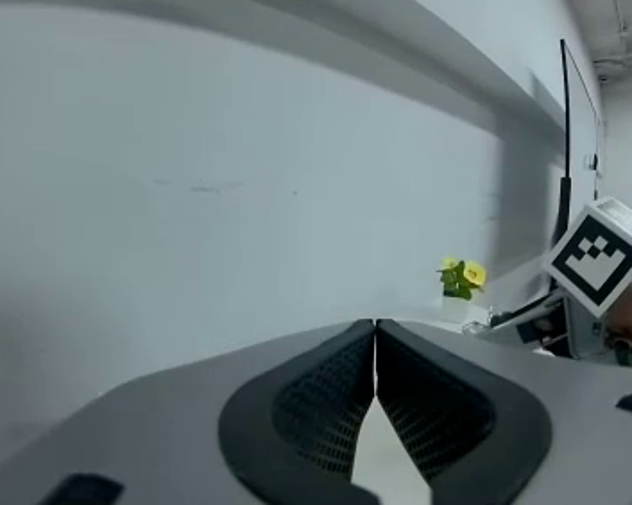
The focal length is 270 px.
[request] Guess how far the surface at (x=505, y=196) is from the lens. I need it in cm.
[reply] approximately 103.1 centimetres
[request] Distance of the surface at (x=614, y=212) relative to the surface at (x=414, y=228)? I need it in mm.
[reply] approximately 616 millimetres
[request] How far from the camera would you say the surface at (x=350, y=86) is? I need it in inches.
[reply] approximately 21.2 inches
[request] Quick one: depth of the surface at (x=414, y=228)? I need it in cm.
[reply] approximately 75.0 centimetres
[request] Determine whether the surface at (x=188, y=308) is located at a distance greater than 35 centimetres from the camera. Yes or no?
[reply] yes
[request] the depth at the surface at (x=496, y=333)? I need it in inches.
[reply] approximately 8.9 inches
